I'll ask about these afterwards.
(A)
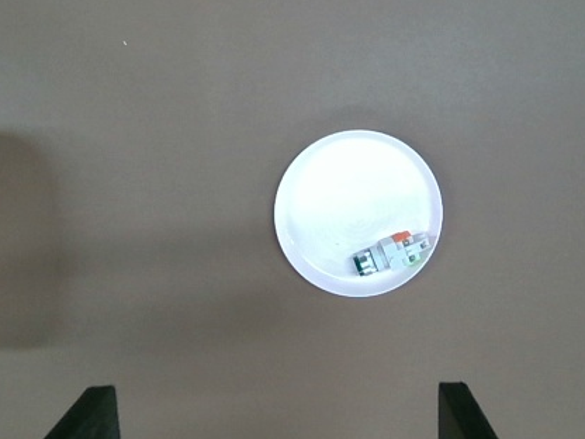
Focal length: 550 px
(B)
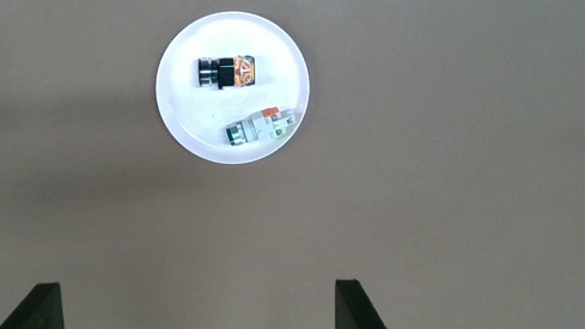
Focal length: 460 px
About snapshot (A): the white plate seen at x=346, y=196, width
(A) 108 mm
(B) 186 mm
(B)
